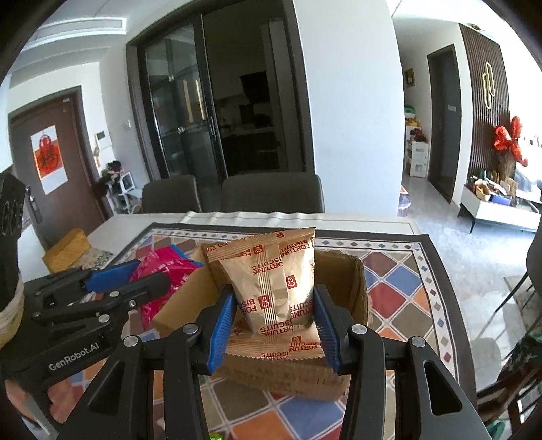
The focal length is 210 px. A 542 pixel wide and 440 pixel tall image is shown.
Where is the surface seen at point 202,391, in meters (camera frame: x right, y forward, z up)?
(-0.109, 0.238, -0.242)

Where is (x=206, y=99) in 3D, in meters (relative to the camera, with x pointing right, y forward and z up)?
(-0.510, 1.287, 1.014)

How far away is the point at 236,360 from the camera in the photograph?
0.165 meters

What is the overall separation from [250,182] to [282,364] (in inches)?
25.40

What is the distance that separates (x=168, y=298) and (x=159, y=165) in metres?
1.954

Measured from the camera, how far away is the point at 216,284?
0.298m

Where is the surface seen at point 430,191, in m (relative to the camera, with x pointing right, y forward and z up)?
(2.208, 2.310, 0.588)

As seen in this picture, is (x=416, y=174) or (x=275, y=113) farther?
(x=416, y=174)

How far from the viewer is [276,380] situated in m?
0.172

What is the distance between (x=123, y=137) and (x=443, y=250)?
3.195m

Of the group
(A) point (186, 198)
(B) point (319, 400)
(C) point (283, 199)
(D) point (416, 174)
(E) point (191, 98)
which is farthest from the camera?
(D) point (416, 174)

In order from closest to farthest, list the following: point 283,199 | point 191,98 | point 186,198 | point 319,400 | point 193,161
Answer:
1. point 319,400
2. point 283,199
3. point 186,198
4. point 191,98
5. point 193,161

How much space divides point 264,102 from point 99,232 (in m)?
1.635

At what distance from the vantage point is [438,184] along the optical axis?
2390 mm

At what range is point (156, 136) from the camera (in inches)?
62.05

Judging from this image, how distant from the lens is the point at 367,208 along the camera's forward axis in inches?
53.38

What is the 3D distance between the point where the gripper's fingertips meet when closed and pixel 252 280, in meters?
0.031

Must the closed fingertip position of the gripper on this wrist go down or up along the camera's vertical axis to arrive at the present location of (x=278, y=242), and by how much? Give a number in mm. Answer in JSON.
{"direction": "up", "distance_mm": 31}

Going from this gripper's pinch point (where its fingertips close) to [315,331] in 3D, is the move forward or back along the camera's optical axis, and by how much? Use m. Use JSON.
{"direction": "back", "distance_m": 0.019}

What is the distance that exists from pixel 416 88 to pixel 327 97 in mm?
2985

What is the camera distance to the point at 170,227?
703 mm

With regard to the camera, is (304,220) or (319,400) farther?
(304,220)

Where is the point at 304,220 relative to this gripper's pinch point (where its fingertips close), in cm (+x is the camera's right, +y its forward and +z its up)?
(9.2, 49.4, 7.4)

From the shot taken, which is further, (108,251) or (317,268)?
(108,251)

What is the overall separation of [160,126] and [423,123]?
370.8 cm

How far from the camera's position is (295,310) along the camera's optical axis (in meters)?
0.102

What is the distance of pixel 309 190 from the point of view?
66.6 cm
